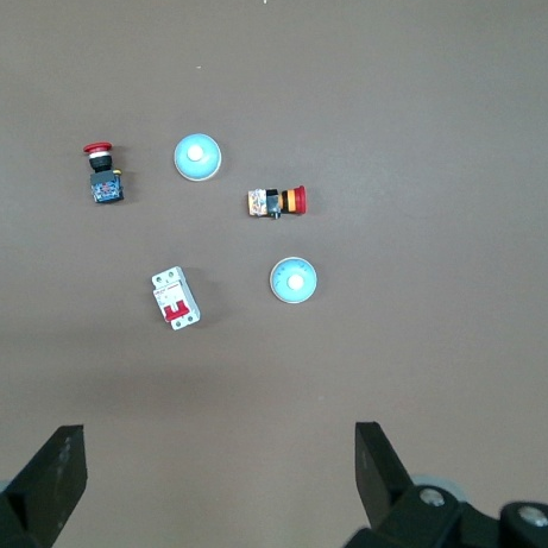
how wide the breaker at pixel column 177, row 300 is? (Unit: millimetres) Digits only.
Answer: 47
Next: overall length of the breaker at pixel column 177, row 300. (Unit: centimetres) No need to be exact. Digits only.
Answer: 8
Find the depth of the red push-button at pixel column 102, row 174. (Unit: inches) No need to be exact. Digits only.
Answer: 24
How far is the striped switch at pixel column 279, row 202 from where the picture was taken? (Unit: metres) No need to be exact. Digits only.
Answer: 0.62
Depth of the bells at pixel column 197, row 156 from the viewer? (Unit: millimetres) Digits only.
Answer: 606
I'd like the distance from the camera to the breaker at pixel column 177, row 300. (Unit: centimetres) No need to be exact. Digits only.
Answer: 58
